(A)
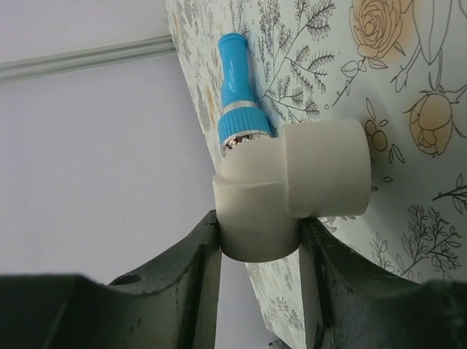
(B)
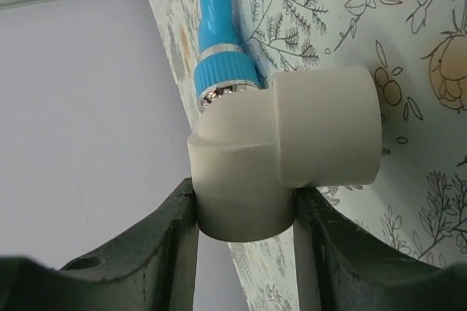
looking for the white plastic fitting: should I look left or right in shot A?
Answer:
Right.
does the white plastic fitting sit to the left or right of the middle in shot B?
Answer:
Right.
